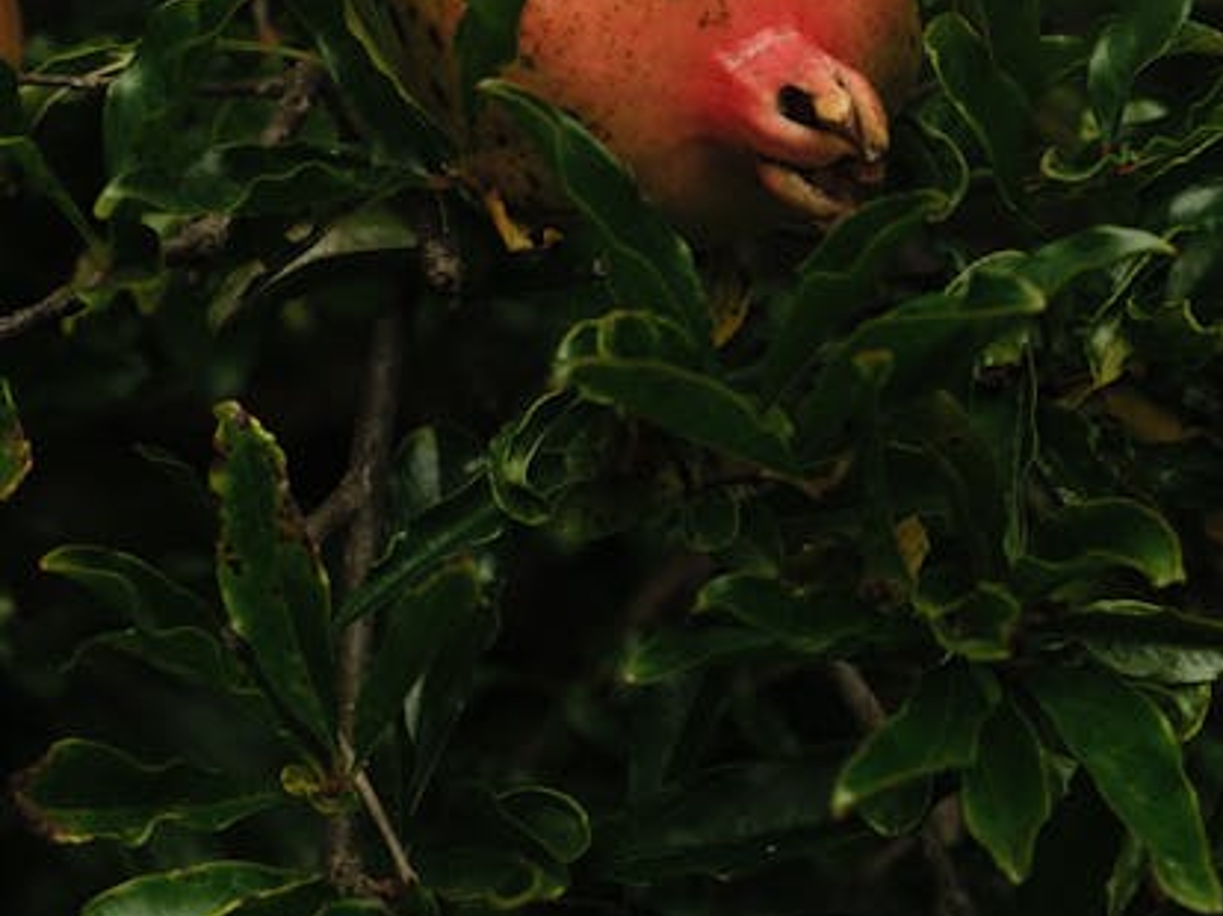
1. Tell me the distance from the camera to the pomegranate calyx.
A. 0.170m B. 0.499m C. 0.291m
B.
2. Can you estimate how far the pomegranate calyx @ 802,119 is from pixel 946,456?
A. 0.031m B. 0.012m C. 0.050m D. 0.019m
C.
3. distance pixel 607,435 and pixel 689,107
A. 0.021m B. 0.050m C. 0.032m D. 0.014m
B.
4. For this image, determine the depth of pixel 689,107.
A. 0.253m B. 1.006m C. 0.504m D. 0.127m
C.
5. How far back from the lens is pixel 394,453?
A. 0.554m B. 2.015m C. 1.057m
A.
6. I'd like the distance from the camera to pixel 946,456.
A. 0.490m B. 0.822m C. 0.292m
A.
